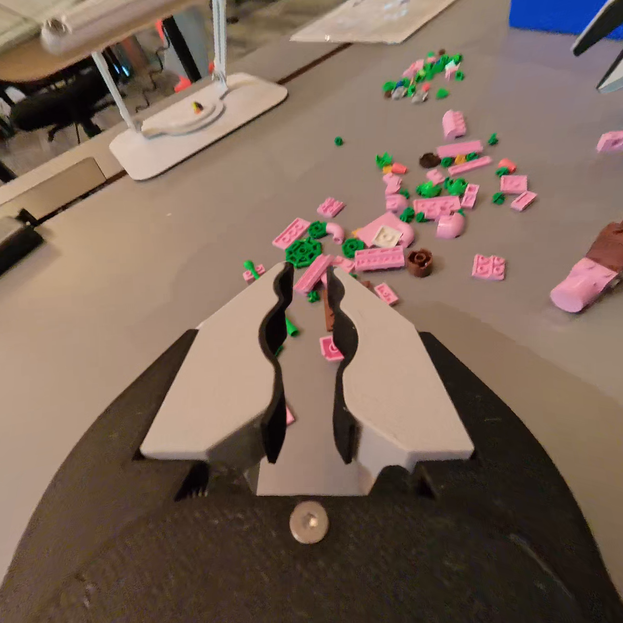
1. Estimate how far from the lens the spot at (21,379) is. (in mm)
Its depth is about 244 mm.
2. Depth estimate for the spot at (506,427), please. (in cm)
6.9 cm, roughly.
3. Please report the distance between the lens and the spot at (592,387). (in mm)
It's 152 mm away.
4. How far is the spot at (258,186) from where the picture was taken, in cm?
Roughly 31.1 cm from the viewpoint.
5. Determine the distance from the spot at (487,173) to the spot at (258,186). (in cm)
I get 19.9 cm.
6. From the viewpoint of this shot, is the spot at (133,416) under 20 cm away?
Yep
